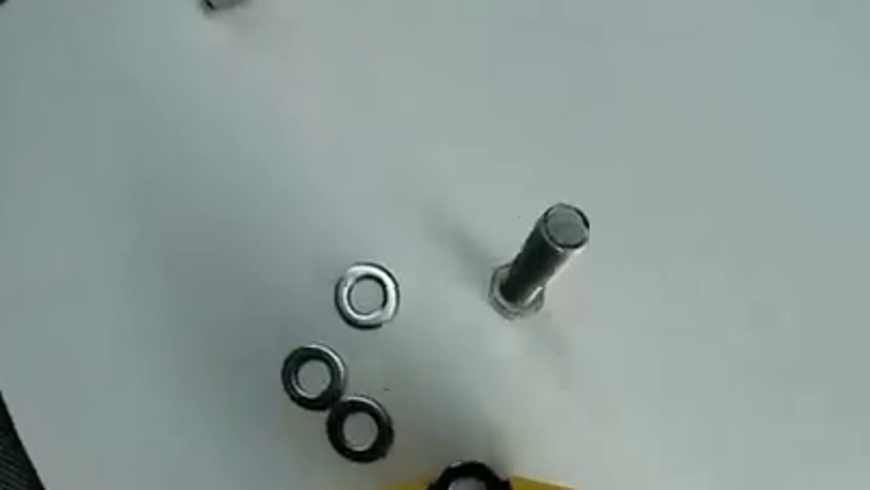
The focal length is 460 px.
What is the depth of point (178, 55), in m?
0.153
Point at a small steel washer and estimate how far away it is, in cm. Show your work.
Position in the image: (314, 352)
Endpoints: (314, 344), (314, 409)
Span in the image = 409 - 344 = 65 px
Physical span ≈ 1.9 cm
Depth = focal length · physical span / span in the image = 460 · 1.9 / 65 = 13.4 cm
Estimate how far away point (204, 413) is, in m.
0.125
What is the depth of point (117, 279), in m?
0.134
